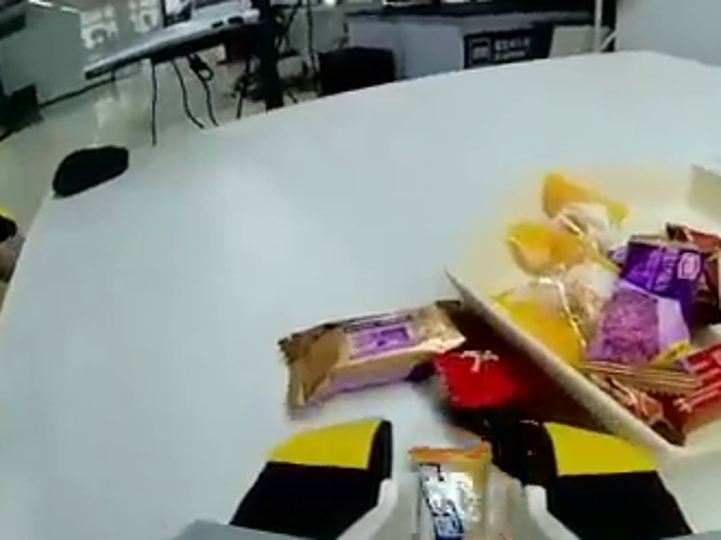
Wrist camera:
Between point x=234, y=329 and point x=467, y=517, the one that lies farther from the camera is point x=234, y=329.
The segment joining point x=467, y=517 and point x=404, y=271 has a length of 5.7 in.
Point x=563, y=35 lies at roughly 80.9 in from the camera.
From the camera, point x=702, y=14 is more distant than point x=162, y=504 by 58.0 in.
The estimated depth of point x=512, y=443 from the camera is 5.5 in.
